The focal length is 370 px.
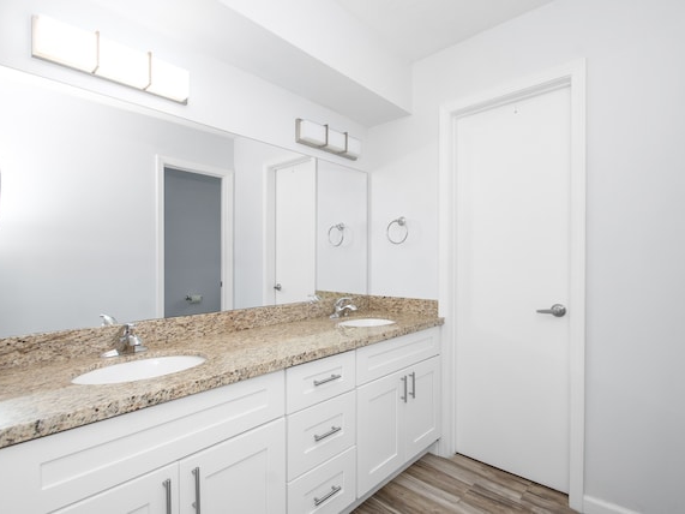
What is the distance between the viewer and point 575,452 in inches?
70.4

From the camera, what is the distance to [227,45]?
1.71 metres

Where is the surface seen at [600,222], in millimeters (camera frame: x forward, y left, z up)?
(1727, -1226, 162)

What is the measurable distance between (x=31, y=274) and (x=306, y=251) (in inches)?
52.5

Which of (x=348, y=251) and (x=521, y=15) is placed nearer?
(x=521, y=15)

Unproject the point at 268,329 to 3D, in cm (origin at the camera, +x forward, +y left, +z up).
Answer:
(194, 39, -38)

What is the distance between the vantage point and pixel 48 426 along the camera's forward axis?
2.76 ft

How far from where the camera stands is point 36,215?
1314 millimetres

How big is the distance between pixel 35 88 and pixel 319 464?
5.73 ft

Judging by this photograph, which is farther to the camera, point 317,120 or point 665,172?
point 317,120

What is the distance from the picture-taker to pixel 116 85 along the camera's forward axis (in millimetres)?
1499

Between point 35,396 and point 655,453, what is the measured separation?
2317mm

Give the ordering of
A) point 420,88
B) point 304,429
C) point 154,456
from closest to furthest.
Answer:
point 154,456, point 304,429, point 420,88

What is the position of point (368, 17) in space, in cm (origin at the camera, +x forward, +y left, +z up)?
(201, -14, 131)

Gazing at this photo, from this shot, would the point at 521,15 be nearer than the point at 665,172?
No

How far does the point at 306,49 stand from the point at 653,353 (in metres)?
2.10

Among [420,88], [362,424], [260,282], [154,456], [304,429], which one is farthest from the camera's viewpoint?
[420,88]

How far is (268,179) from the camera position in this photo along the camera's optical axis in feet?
6.83

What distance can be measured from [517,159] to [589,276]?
74 centimetres

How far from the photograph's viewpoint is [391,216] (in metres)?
2.60

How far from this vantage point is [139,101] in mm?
1562

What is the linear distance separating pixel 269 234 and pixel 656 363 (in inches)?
77.1

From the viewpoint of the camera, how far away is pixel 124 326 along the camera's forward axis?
1.47 meters
